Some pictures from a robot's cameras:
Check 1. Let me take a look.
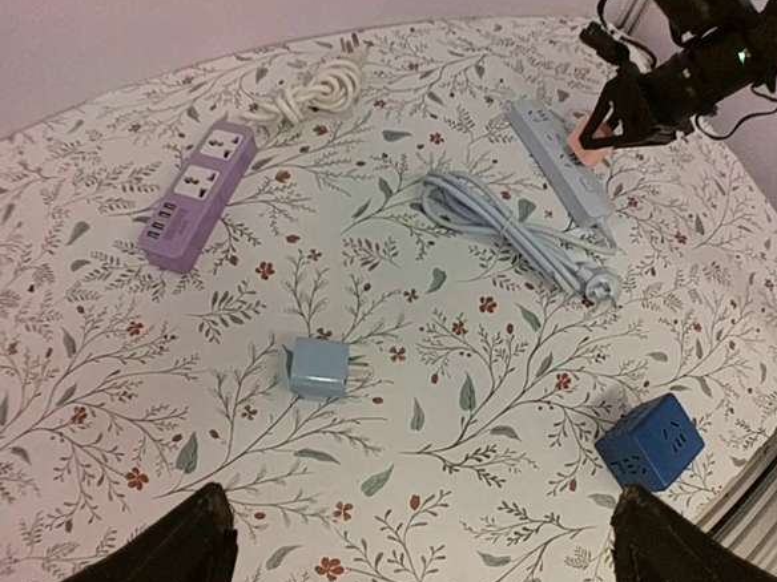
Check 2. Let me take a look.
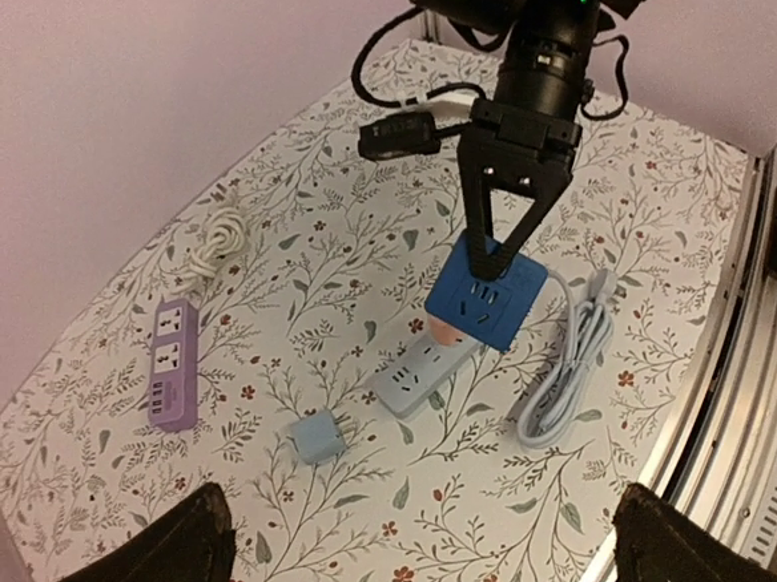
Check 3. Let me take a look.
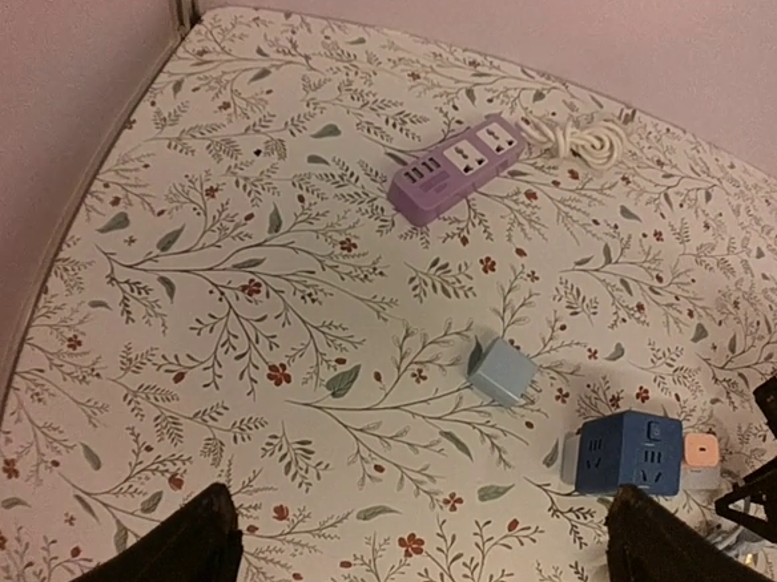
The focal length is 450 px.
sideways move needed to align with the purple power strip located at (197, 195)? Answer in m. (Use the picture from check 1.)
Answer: 0.202 m to the left
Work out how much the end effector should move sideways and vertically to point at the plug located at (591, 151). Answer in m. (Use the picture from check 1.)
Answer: 0.177 m to the right, 0.027 m up
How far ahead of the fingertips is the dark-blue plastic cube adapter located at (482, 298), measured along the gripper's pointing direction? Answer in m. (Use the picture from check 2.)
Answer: roughly 0.178 m
